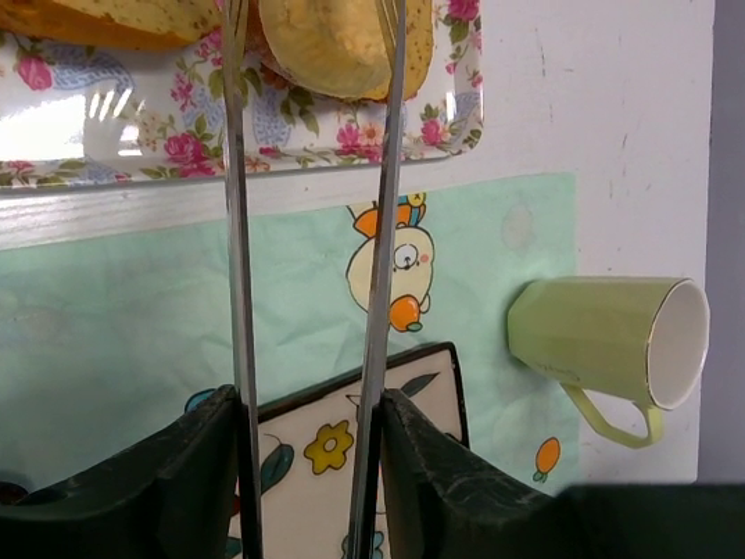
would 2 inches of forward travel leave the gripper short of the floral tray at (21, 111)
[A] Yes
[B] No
A
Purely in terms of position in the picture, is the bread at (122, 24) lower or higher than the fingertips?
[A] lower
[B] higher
B
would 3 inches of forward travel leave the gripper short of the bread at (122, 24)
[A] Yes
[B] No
A
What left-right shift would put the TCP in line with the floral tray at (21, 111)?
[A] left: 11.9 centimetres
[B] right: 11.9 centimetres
A
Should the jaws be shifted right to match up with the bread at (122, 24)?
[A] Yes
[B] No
B
